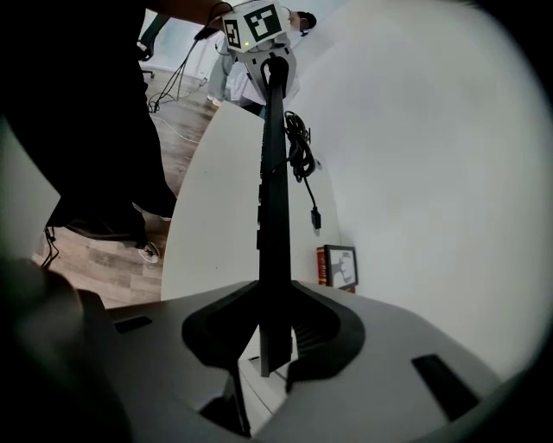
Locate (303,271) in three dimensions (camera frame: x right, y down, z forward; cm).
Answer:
(8.4, 15.6, 37.2)

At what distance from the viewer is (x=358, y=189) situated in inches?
20.11

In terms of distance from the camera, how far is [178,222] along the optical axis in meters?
0.221

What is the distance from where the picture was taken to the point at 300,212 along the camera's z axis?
433 mm

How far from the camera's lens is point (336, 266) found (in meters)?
0.378

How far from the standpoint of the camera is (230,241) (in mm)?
273

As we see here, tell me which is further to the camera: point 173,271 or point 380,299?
point 380,299

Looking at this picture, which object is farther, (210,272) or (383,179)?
(383,179)

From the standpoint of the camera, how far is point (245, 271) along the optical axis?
27.5cm

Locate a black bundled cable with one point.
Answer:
(301, 148)

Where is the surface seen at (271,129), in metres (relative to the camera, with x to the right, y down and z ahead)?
(-0.004, -0.097, 0.124)

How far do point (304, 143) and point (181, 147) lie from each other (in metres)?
1.435

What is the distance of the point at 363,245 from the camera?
1.485ft

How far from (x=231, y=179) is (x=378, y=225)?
52.8 centimetres

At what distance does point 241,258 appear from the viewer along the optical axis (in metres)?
0.278

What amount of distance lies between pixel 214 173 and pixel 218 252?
0.615 feet

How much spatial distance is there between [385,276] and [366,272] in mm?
73
